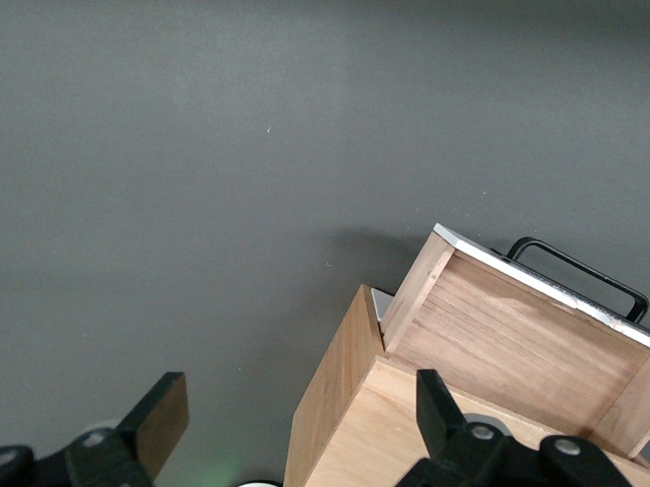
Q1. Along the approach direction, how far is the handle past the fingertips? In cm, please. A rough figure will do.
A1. Roughly 25 centimetres.

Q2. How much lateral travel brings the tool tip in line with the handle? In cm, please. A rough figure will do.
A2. Right 32 centimetres.

